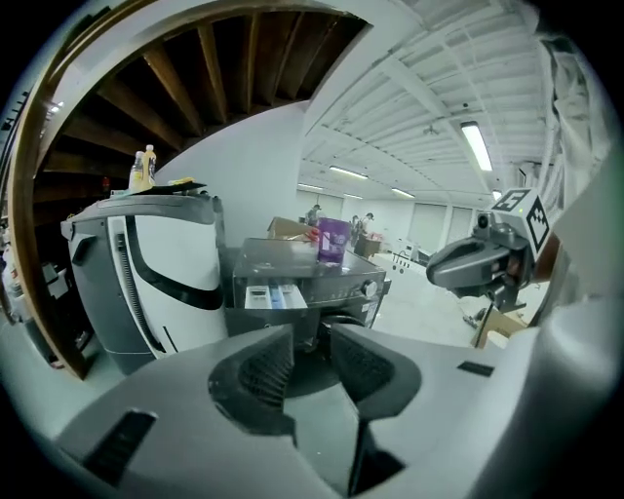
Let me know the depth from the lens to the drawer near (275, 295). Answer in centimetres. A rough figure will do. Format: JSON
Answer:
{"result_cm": 44}
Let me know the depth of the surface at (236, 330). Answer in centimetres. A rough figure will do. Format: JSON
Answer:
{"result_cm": 27}
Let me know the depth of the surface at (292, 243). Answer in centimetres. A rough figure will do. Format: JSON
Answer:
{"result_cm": 90}
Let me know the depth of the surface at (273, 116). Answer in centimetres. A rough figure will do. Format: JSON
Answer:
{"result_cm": 141}
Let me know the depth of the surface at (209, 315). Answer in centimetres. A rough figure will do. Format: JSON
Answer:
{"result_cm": 54}
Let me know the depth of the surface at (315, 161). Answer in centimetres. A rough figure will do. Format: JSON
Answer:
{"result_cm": 408}
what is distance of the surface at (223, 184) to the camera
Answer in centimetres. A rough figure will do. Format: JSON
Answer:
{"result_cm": 144}
